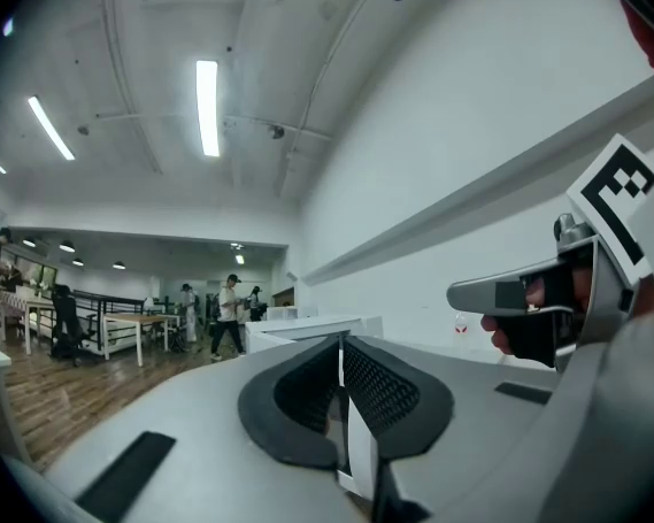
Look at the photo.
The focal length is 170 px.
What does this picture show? It shows a close view of a gripper's dark fingers in a big white-walled room, with people and furniture in the background and another marked device held on the right.
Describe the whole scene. A gripper with dark, textured fingers fills the lower part of a wide-angle view of a large white room with a wood-look floor. Several people and some tables are in the background on the left, and long lights hang overhead. On the right, a hand is partly visible by a grey device with a black-and-white marker on it.
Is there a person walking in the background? Yes, someone in a light top and dark trousers is walking there.
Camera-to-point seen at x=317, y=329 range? 518 millimeters
